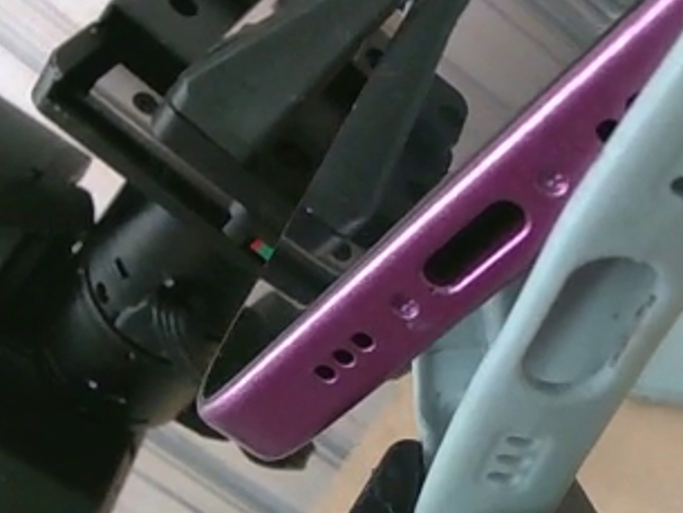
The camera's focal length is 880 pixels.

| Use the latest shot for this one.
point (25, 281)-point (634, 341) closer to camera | Point (634, 341). |
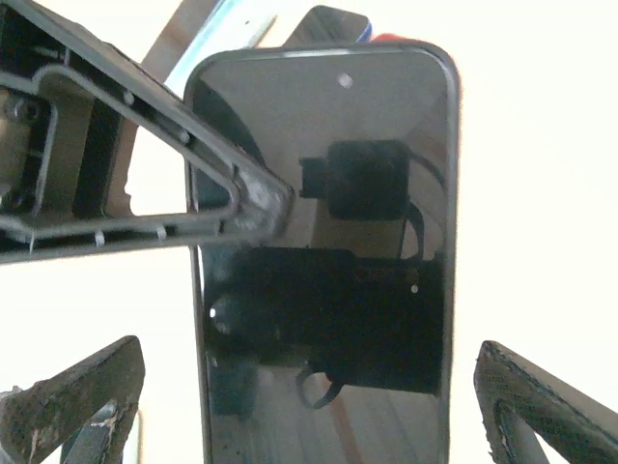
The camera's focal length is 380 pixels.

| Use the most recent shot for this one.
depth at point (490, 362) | 0.09 m. |
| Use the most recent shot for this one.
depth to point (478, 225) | 0.22 m. |
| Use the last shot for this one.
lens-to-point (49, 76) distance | 0.09 m. |
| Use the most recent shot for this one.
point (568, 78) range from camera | 0.22 m. |
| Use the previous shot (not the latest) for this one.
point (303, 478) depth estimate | 0.81 m. |
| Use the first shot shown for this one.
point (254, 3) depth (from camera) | 0.21 m. |
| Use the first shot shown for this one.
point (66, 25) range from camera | 0.75 m. |
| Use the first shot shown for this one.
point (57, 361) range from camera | 0.25 m. |
